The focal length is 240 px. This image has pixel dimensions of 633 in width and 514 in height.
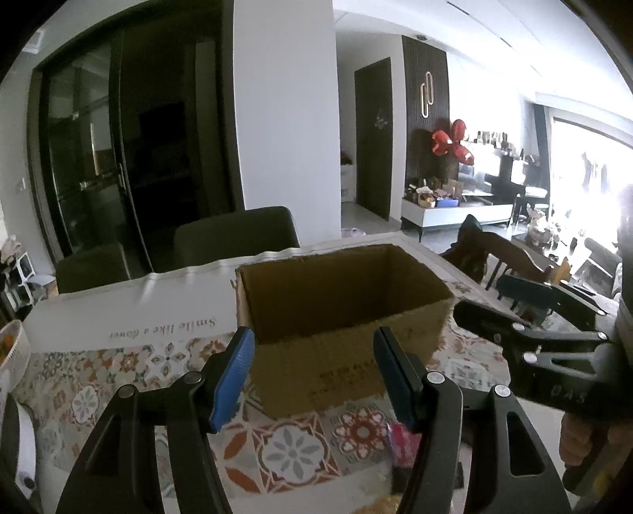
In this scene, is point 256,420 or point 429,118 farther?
point 429,118

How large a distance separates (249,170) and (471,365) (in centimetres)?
130.4

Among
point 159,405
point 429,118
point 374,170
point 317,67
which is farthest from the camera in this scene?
point 374,170

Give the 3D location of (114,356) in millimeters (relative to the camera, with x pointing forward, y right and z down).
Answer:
(336, -391, 171)

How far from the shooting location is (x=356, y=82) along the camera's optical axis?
2.685m

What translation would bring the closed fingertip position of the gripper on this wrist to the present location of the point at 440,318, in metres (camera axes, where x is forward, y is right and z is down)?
(0.111, 0.141, 0.020)

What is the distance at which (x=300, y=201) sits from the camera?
4.643ft

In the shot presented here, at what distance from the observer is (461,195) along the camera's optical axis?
234.6cm

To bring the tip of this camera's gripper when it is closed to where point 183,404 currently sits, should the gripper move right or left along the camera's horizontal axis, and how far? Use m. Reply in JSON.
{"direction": "left", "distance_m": 0.041}

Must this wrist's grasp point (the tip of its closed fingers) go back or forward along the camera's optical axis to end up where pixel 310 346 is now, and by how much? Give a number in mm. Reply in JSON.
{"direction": "forward", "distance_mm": 73}

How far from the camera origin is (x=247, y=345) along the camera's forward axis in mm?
104

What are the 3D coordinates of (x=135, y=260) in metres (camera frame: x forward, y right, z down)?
(1.323, -1.199, -0.055)

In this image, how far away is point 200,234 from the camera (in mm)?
638

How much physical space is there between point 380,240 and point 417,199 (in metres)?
1.847

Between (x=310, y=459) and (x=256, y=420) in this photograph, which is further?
(x=256, y=420)

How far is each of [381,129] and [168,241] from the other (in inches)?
104.49

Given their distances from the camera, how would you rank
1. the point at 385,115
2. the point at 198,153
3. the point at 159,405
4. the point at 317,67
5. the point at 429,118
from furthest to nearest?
the point at 385,115 → the point at 429,118 → the point at 198,153 → the point at 317,67 → the point at 159,405

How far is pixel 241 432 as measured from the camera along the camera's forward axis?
0.249m

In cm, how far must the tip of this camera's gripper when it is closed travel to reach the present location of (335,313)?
25.8

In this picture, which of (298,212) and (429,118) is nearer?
(298,212)

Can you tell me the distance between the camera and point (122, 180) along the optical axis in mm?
1055

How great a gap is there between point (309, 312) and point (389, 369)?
28.4 cm

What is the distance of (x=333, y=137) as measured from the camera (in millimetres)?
1279

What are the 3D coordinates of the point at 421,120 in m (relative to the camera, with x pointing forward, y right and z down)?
(2.066, 1.155, -1.592)

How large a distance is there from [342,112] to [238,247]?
3574 millimetres

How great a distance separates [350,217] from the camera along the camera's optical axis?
3.088 m

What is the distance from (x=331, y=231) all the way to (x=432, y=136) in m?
1.815
